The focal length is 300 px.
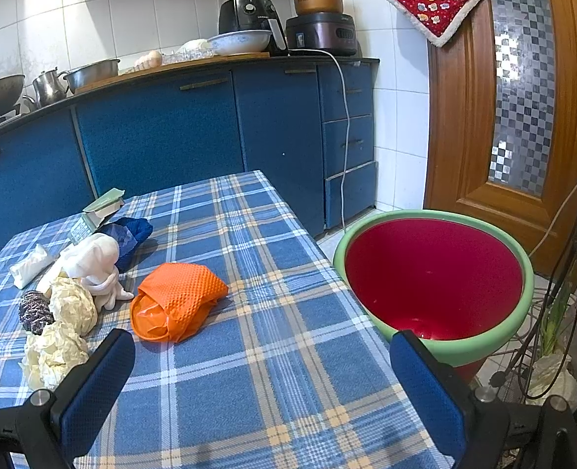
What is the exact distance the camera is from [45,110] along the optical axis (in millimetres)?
487

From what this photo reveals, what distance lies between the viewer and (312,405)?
0.555 ft

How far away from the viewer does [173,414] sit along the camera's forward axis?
165 mm

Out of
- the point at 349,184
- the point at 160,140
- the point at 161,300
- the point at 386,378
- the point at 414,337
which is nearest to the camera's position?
the point at 414,337

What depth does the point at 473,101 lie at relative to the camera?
93.6cm

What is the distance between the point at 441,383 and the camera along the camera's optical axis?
7.0cm

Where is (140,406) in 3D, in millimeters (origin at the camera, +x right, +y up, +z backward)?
(-102, -121, -170)

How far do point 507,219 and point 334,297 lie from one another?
116.6 centimetres

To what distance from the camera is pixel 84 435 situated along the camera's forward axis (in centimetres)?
5.5

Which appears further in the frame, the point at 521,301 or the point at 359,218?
the point at 359,218

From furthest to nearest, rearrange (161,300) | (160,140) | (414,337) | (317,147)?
(317,147) → (160,140) → (161,300) → (414,337)

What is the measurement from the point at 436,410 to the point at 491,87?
1.236 metres

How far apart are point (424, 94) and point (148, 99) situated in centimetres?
110.2

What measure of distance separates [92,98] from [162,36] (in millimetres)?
698

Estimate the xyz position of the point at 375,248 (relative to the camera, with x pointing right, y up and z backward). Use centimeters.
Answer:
(12.5, -1.9, -42.4)

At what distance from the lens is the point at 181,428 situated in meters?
0.157

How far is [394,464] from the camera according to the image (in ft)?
0.415

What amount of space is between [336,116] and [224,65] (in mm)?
547

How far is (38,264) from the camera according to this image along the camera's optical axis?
319mm

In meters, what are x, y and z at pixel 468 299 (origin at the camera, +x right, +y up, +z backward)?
(0.292, -0.101, -0.416)

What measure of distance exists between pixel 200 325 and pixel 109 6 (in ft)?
4.372

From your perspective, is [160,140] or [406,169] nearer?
[160,140]

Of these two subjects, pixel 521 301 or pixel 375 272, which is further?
pixel 375 272
